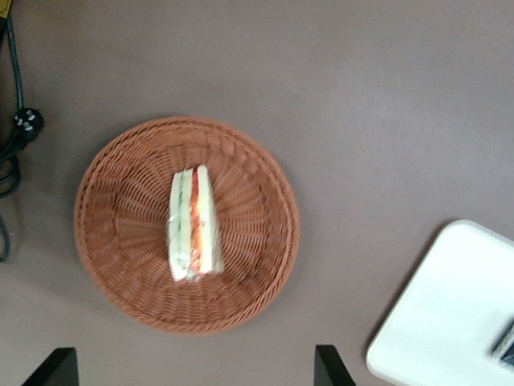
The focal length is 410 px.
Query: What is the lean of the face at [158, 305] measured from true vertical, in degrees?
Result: 45
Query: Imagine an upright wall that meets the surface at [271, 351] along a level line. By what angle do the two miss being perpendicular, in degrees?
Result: 0
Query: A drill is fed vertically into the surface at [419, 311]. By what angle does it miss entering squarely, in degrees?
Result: 1
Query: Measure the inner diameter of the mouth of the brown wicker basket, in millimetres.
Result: 273
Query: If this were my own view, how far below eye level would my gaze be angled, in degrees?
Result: 79
